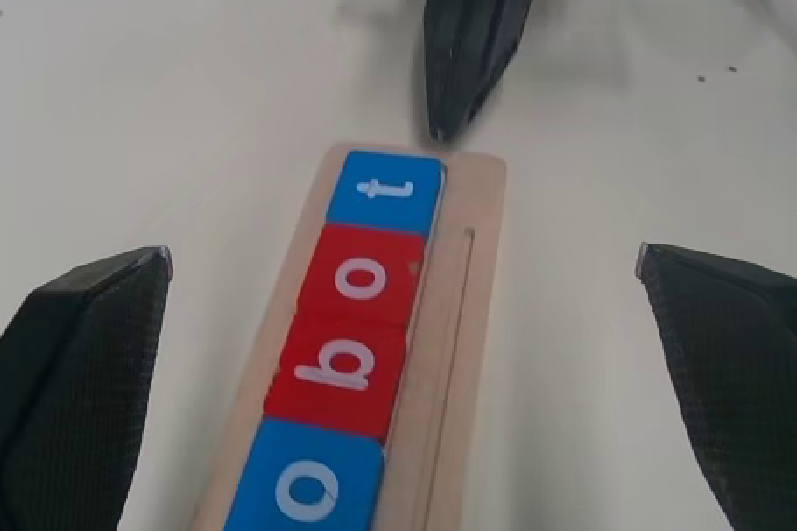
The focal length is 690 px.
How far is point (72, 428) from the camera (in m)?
0.069
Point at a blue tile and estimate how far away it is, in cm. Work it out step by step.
Position in the image: (302, 514)
Edge pixels: (243, 479), (371, 513)
Apparent size = sqrt((371 - 243)^2 + (513 - 479)^2) = 132 px
True size ≈ 3.2 cm
Distance from the camera = focal length * true size / apparent size = 690 * 3.2 / 132 = 16.7 cm
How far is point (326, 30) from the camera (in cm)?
29.8
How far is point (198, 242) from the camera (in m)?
0.231
